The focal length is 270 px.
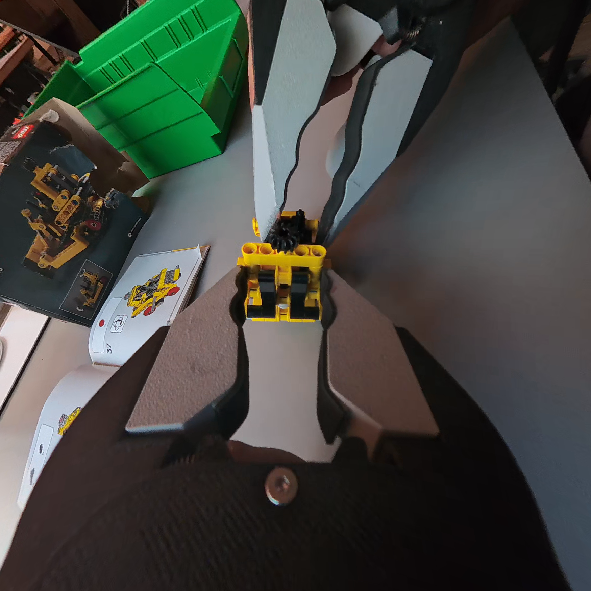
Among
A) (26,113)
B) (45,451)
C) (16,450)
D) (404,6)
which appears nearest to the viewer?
(404,6)

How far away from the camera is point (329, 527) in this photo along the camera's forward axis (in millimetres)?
45

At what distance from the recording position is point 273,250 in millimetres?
129

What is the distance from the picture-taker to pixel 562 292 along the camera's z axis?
0.463ft

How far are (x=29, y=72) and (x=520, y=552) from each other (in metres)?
2.418

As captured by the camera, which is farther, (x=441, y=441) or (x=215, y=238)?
(x=215, y=238)

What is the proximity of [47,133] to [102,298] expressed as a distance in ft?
0.491

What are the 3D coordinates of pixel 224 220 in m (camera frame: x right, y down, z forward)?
(-0.071, -0.073, 0.264)

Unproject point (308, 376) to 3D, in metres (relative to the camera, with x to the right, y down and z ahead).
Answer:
(0.007, 0.051, 0.170)

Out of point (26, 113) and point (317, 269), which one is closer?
point (317, 269)

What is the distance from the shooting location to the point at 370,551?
4.3 centimetres

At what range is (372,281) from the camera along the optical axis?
181 mm

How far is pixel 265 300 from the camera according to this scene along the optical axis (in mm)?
141

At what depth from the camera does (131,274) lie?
0.272 meters

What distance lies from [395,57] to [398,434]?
0.149 metres

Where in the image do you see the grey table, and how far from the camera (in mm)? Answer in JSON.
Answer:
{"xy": [469, 270], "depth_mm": 161}

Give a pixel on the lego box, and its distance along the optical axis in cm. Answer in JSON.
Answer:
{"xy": [41, 224], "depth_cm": 22.1}

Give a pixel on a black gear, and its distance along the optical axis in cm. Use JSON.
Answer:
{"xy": [281, 240], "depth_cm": 12.6}

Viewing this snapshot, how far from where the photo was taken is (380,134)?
0.134 m

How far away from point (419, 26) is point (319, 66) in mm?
49

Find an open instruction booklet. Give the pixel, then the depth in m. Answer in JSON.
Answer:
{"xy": [146, 298], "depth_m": 0.241}
